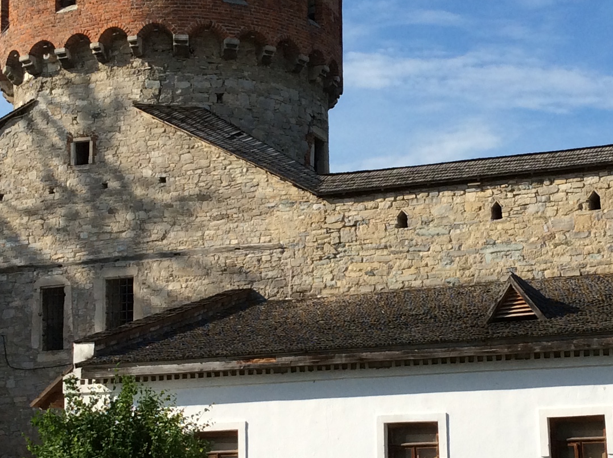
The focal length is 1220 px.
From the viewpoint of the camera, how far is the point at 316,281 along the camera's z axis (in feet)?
66.9

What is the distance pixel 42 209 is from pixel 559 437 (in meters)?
12.1

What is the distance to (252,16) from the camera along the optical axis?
77.7 ft

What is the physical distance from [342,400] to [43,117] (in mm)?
10587

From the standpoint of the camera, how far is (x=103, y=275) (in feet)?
73.1

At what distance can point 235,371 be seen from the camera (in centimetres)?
1647

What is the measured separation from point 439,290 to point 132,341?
15.7ft

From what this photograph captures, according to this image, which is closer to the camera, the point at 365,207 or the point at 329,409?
the point at 329,409

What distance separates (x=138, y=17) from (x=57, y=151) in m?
2.94

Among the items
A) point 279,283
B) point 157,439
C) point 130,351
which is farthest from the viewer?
point 279,283

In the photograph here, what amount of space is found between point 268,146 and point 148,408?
8.90 m

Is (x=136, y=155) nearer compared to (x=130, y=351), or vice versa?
(x=130, y=351)

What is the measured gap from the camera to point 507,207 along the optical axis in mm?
19538

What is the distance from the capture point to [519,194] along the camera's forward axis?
19.5m

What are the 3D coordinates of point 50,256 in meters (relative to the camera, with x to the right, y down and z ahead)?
(-4.75, 0.51, 22.96)

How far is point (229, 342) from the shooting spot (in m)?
17.2

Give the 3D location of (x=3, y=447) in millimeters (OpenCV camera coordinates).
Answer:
(-5622, 4066, 22921)

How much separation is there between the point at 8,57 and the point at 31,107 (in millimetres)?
1451

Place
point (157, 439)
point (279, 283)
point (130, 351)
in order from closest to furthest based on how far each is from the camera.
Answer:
point (157, 439), point (130, 351), point (279, 283)

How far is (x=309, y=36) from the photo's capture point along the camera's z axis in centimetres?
2460

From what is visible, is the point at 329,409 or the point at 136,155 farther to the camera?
the point at 136,155

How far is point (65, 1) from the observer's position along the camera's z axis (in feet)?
79.6

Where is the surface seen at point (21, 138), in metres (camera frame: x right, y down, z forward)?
(-5.47, -1.73, 23.82)
